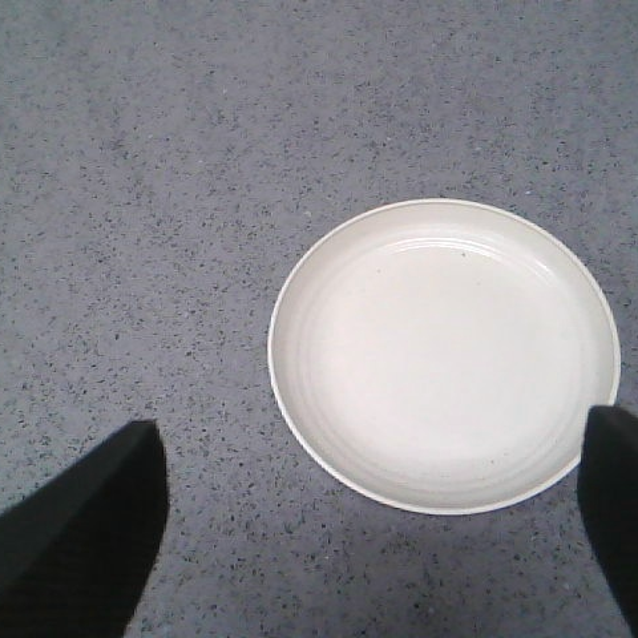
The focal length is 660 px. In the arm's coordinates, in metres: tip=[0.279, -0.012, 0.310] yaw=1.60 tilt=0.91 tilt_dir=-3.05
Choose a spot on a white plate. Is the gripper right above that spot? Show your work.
White plate: at (444, 351)
Where the gripper would land: (393, 598)
Gap right in the image: about 0.032 m
Gap up in the image: about 0.131 m
Image right, in the arm's axes = (cos(yaw), sin(yaw)) = (cos(1.60), sin(1.60)) = (-0.029, 1.000)
Image up, in the arm's axes = (-sin(yaw), cos(yaw)) = (-1.000, -0.029)
Move = gap right * image right + gap up * image up = 0.032 * (-0.029, 1.000) + 0.131 * (-1.000, -0.029) = (-0.132, 0.028) m
Goal = tip + move = (0.279, -0.012) + (-0.132, 0.028) = (0.147, 0.016) m
Distance to move = sqrt((-0.132)^2 + 0.028^2) = 0.135 m
Lined up (within 0.02 m)? 0.135 >= 0.02, so no
